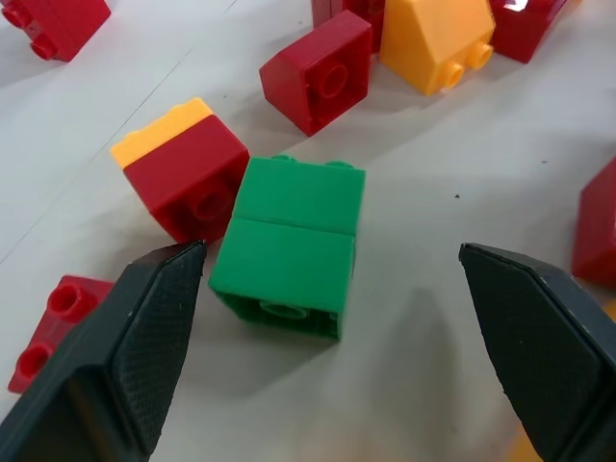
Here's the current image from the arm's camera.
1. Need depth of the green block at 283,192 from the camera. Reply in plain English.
Relative to the camera, the green block at 283,192 sits at a depth of 0.100 metres.
